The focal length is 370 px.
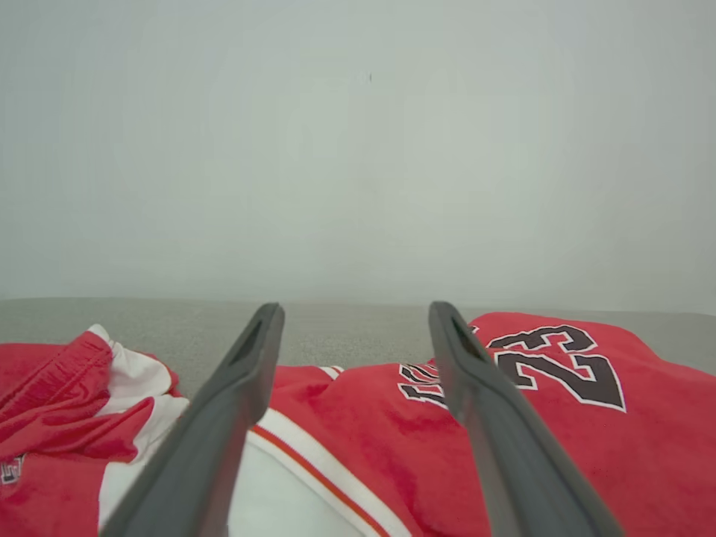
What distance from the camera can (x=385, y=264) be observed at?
545 millimetres

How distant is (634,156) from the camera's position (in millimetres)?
554

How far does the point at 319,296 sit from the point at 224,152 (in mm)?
236

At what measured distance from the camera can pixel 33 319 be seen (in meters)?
0.322

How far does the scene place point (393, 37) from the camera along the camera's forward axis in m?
0.428

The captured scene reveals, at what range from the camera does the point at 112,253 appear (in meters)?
0.451

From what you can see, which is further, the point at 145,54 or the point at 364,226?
the point at 364,226

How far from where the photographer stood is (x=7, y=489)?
147mm

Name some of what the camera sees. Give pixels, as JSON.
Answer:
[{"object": "jersey", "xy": [631, 450]}]

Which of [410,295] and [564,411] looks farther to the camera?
[410,295]

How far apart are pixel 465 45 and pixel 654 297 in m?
0.567

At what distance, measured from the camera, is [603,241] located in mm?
605

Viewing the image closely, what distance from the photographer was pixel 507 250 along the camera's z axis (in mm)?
578

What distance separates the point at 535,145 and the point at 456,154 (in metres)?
0.120

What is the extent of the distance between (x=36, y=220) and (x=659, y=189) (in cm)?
88.2

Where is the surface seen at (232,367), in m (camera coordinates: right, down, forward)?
(-0.027, 0.022, 0.080)

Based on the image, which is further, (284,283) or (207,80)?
(284,283)

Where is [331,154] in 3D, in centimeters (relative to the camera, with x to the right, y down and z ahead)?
(-3.5, -14.6, 46.7)
